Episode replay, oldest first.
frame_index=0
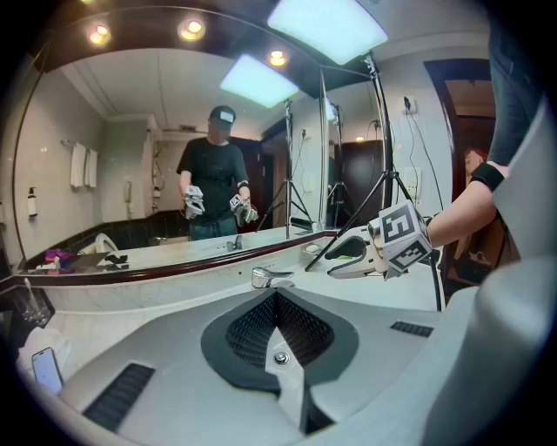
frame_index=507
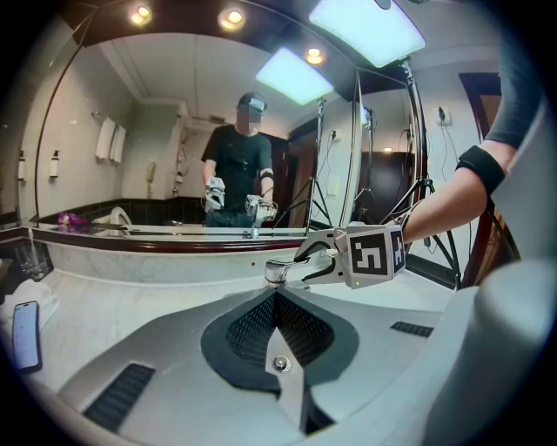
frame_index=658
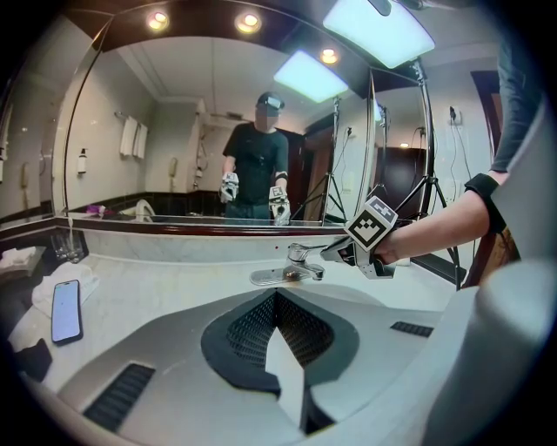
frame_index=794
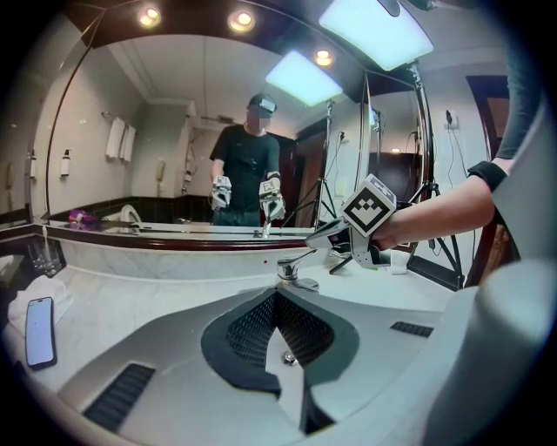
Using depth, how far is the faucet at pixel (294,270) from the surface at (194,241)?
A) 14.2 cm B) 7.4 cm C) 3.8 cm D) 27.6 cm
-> D
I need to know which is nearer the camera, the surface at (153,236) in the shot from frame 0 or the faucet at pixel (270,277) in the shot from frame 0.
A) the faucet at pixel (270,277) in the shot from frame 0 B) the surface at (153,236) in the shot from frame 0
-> A
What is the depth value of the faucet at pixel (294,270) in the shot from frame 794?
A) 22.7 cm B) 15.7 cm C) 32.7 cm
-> C
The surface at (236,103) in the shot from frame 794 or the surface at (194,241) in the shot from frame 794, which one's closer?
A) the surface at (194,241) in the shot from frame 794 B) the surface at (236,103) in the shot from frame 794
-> A
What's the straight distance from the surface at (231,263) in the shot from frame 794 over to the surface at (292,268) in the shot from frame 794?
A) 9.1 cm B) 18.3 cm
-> B
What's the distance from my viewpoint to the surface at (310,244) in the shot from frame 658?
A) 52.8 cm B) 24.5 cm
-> A
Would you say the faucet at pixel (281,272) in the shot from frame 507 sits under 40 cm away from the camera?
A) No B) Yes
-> B
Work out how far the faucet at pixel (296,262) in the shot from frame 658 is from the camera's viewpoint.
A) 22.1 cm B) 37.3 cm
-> B
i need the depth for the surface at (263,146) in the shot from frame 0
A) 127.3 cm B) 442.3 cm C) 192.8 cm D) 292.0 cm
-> C
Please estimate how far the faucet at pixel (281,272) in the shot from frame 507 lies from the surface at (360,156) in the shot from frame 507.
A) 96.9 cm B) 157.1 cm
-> A
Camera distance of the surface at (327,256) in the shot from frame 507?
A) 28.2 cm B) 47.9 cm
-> B
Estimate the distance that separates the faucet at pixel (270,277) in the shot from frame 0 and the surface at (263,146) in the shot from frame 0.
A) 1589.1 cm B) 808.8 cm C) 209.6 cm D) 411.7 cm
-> C
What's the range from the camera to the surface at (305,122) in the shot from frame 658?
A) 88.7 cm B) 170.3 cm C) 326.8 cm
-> B
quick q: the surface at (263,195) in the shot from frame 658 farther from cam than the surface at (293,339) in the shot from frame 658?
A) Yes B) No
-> A
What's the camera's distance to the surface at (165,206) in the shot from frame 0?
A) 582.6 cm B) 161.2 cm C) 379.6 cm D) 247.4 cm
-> B
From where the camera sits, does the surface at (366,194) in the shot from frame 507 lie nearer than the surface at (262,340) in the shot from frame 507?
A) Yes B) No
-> B
